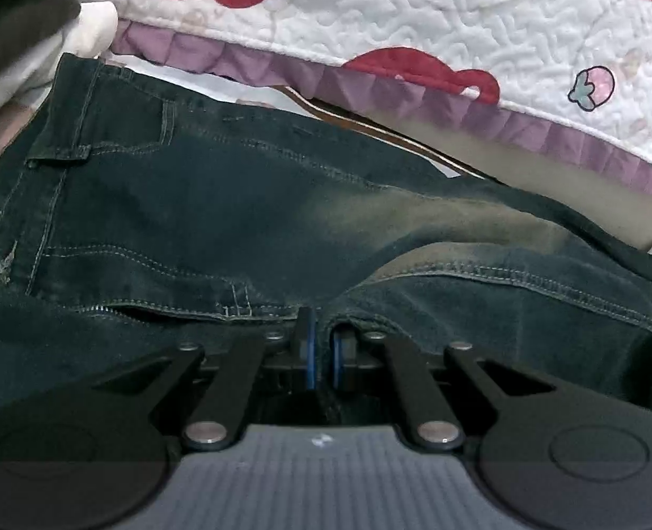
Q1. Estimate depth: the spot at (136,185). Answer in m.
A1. About 0.222 m from the camera.

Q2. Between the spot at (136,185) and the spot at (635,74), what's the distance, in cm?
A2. They're about 60.3 cm apart.

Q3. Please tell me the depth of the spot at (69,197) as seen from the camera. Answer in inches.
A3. I'd say 7.9 in.

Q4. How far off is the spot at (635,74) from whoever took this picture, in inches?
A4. 14.6 in.

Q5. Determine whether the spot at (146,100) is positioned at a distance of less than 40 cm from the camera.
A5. Yes.

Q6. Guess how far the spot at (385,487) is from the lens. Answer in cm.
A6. That's 5.2 cm.

